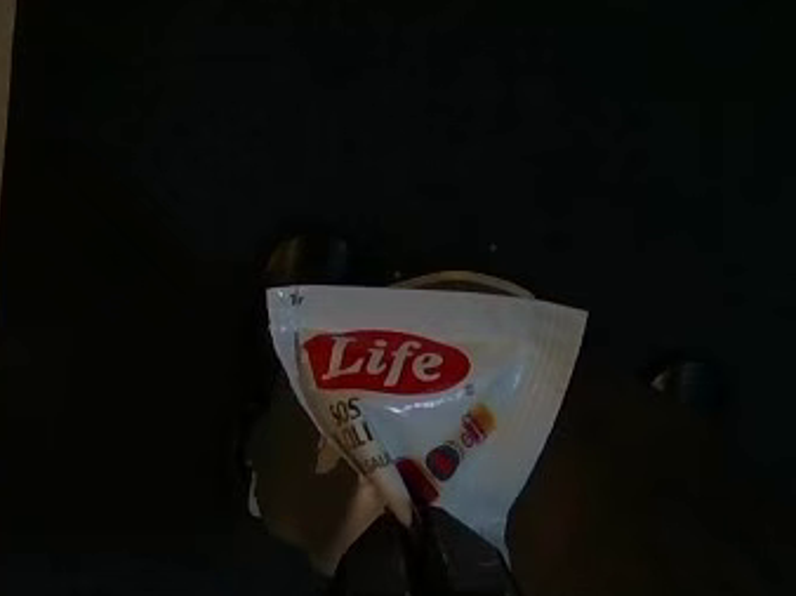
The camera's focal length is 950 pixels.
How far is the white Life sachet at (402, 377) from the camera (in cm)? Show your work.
Real span: about 3.9 cm
Edge pixels: (270, 326), (549, 434)
Span in pixels = sqrt((549 - 270)^2 + (434 - 326)^2) = 299 px
Distance from the camera = focal length * real span / span in pixels = 950 * 3.9 / 299 = 12.4 cm
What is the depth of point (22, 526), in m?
0.57
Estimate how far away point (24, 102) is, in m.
0.53
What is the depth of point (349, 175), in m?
0.57
